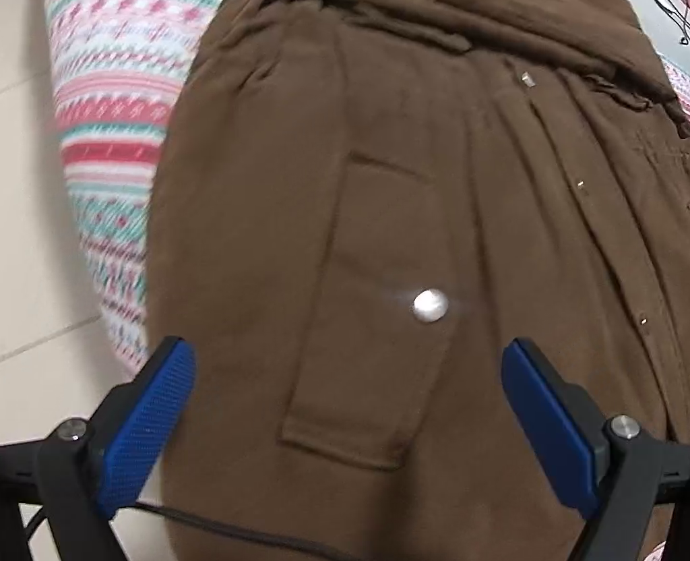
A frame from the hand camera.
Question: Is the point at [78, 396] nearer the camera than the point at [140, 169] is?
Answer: No

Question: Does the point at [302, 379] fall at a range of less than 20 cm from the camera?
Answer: Yes

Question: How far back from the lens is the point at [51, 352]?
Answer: 51.1 cm

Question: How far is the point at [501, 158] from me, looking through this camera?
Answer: 23.9 cm

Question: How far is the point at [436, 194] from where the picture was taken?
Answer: 21.4 cm

